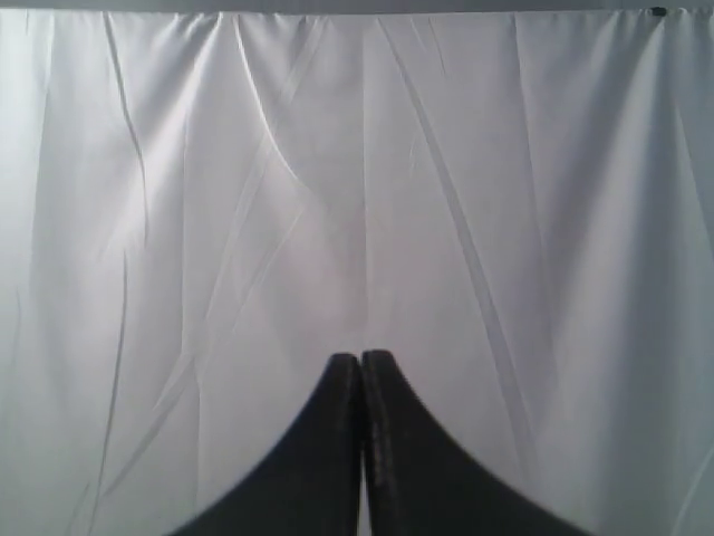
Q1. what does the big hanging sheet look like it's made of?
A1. It looks like a thin white fabric or a similar flexible sheet material.

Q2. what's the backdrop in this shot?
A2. a wrinkled white curtain

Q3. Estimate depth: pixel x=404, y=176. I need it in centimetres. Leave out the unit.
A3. 75.4

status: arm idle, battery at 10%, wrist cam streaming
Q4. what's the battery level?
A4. 10%

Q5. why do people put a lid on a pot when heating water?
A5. It traps heat and steam, so the water boils faster.

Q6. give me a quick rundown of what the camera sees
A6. A plain, creased white curtain hangs across nearly the whole view, with a grey strip above it. Two dark gripper fingers come up from the bottom center and are close together. Nothing is being visibly held, and no other objects stand out.

